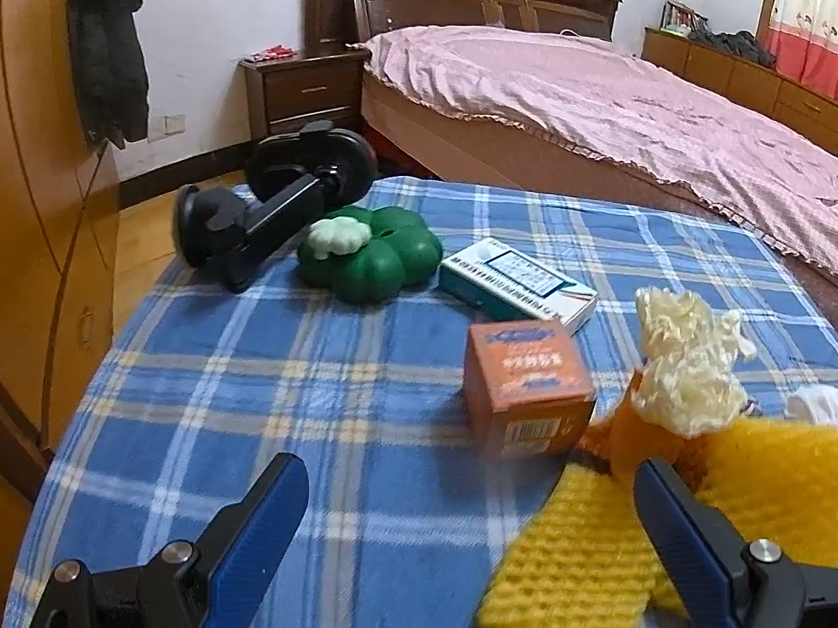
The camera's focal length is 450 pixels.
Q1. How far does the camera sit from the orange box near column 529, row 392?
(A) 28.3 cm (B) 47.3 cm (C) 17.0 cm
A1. (C) 17.0 cm

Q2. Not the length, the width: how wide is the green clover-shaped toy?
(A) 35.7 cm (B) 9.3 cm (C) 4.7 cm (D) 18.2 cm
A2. (B) 9.3 cm

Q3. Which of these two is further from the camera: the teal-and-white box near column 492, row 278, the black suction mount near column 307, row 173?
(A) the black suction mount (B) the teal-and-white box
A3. (A) the black suction mount

